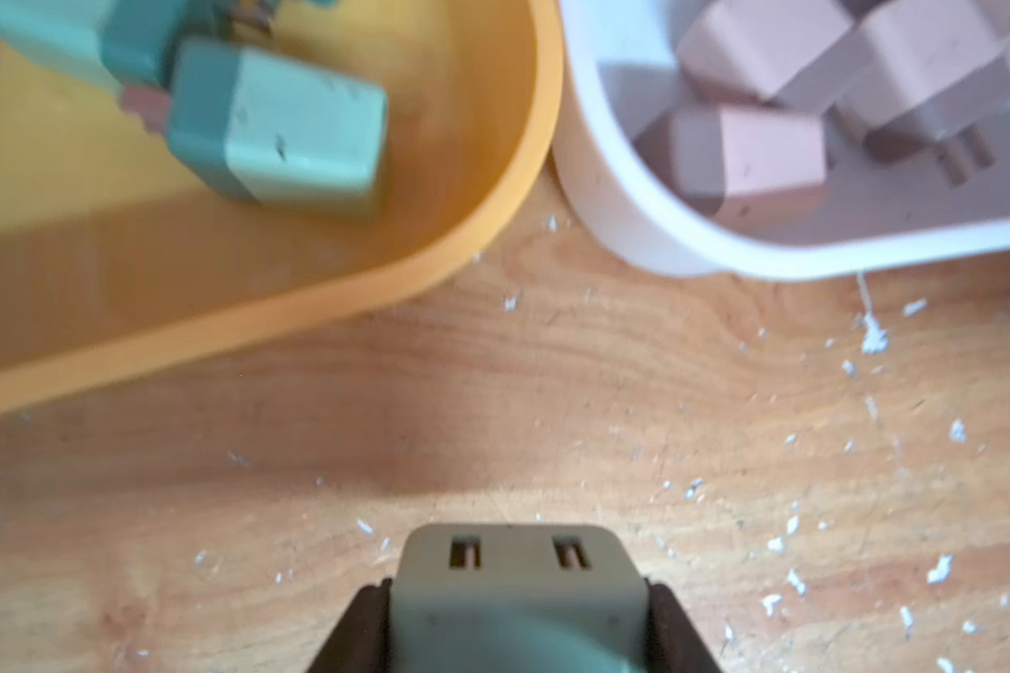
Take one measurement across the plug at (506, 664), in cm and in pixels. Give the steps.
Physical size ≈ 3.6 cm
Opposite edges: (388, 664), (645, 664)
Size in pixels = 645 - 388 = 257 px
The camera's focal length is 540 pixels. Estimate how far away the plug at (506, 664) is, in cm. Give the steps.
Depth = focal length · physical size / size in pixels = 540 · 3.6 / 257 = 7.6 cm
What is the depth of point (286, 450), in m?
0.155
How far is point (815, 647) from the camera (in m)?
0.174
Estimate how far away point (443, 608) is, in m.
0.076
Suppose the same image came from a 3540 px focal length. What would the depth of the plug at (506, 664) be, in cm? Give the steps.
Depth = focal length · physical size / size in pixels = 3540 · 3.6 / 257 = 49.6 cm
